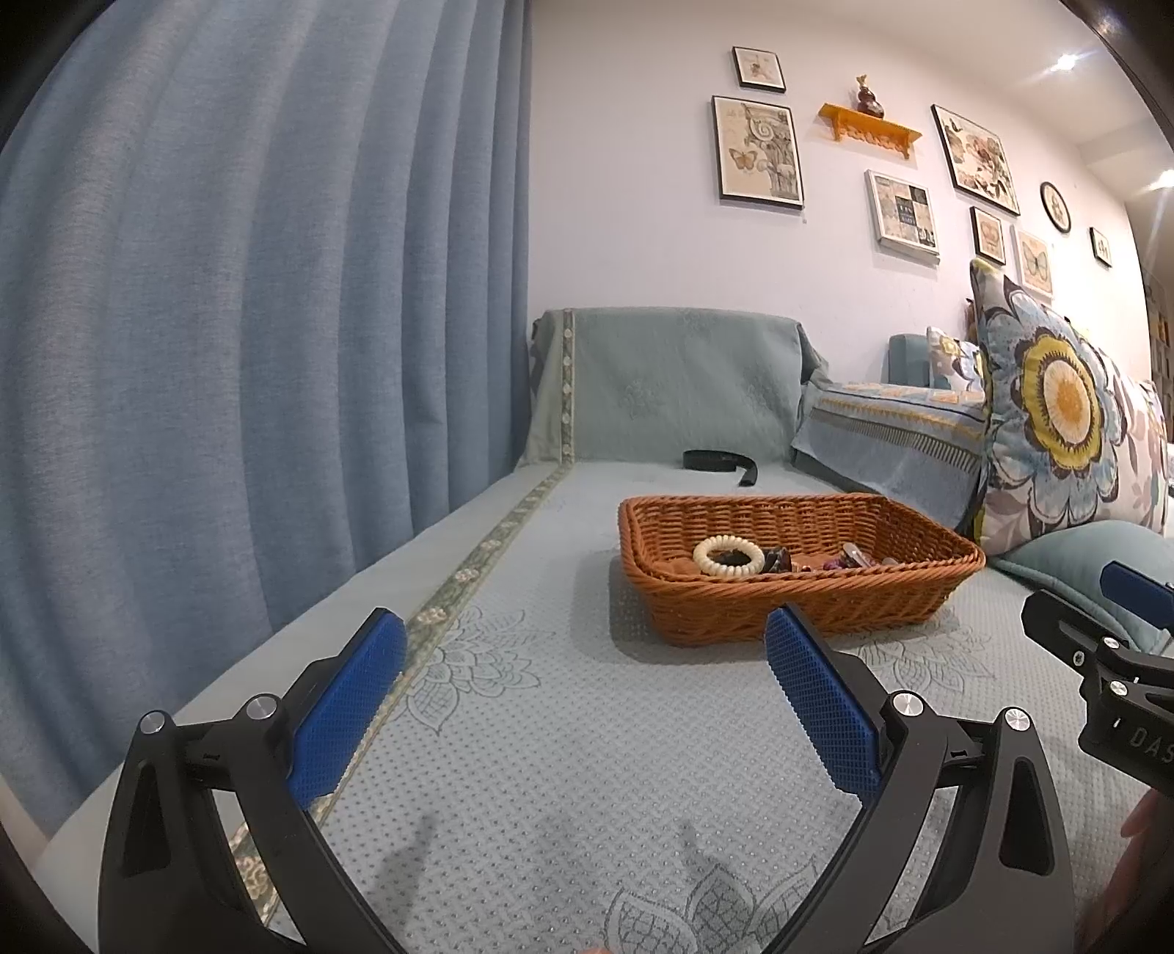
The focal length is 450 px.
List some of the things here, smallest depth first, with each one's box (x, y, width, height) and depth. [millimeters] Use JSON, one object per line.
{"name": "cream beaded bracelet", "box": [693, 535, 72, 45], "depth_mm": 320}
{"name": "brown wicker basket", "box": [619, 494, 366, 152], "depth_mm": 424}
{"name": "floral pillow", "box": [926, 327, 58, 66], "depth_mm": 996}
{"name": "black strap", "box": [682, 450, 76, 37], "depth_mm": 1102}
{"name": "framed picture", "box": [866, 170, 74, 91], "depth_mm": 1142}
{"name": "framed picture", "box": [712, 96, 92, 112], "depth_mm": 1173}

